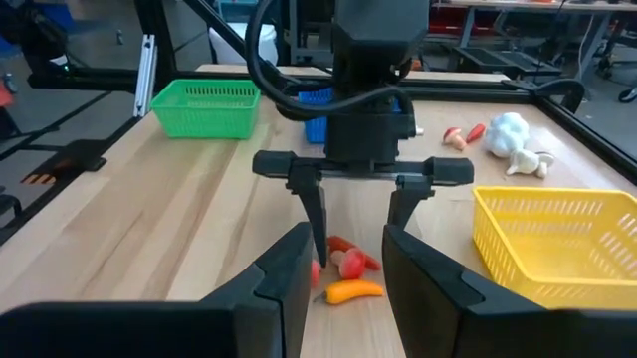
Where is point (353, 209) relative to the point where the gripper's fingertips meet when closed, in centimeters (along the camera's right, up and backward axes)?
(2.8, -1.3, -25.8)

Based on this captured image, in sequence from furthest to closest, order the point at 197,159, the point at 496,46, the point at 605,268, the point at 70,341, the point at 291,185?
the point at 496,46 → the point at 197,159 → the point at 605,268 → the point at 291,185 → the point at 70,341

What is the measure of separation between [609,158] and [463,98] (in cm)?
25.2

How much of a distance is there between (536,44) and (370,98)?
3826mm

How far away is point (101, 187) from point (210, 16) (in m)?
0.345

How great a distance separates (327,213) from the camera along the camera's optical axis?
0.361 metres

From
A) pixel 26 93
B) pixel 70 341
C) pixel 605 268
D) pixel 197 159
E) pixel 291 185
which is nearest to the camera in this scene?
pixel 70 341

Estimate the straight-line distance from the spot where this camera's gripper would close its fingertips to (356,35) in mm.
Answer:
143

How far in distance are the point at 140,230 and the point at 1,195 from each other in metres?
0.151

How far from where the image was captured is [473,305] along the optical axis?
0.191 feet

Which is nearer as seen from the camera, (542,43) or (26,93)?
(26,93)

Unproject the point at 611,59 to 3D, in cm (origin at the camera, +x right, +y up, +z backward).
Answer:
(297.0, 124.4, -325.7)

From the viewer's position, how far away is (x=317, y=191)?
0.874 feet

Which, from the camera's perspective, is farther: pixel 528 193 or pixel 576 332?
pixel 528 193

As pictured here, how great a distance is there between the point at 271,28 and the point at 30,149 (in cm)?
171.9

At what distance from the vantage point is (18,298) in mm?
266

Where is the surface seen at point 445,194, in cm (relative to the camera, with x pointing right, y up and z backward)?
(15.3, -1.6, -39.2)

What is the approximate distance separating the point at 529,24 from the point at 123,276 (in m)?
3.864

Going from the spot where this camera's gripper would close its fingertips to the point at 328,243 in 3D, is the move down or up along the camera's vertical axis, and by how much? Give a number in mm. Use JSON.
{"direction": "down", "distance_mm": 42}

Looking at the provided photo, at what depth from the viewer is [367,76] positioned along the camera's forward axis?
0.247m

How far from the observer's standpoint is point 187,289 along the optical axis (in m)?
0.277

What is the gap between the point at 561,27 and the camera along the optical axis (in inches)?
118.96

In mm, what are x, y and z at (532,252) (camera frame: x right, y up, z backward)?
(211, -70, -316)

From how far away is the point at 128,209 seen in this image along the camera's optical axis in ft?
1.179

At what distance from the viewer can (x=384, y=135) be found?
24.0cm

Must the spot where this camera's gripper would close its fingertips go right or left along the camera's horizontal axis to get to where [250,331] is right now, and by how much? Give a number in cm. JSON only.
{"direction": "left", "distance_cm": 1.9}

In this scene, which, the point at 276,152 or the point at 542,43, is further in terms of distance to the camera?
the point at 542,43
